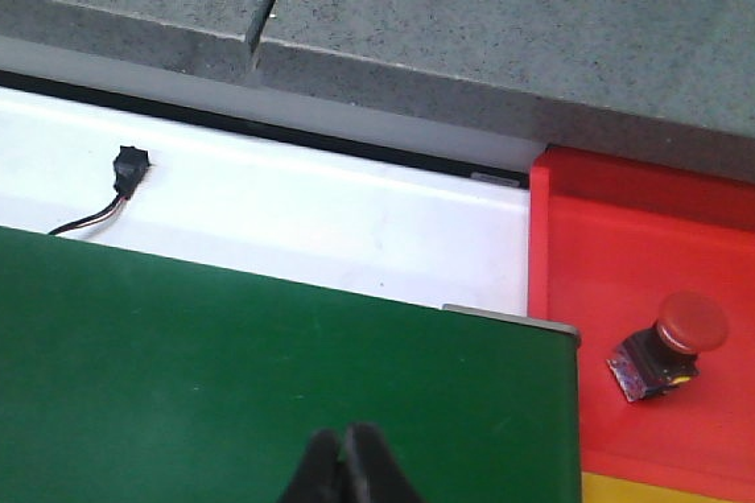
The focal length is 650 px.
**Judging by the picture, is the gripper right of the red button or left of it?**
left

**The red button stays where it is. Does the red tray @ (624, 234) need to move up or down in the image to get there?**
down

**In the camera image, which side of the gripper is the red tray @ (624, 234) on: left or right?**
right

